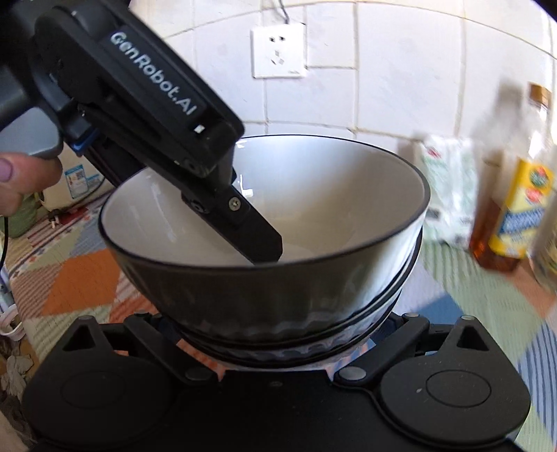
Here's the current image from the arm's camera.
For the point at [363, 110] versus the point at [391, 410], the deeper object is the point at [363, 110].
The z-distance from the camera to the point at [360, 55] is 269 millimetres.
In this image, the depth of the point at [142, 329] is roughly 75 millimetres.
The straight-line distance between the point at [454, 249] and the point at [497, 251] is 70 millimetres.
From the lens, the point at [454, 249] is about 300 millimetres away.
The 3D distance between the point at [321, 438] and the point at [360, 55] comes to 382 millimetres.
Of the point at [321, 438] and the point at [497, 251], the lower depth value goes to the point at [321, 438].
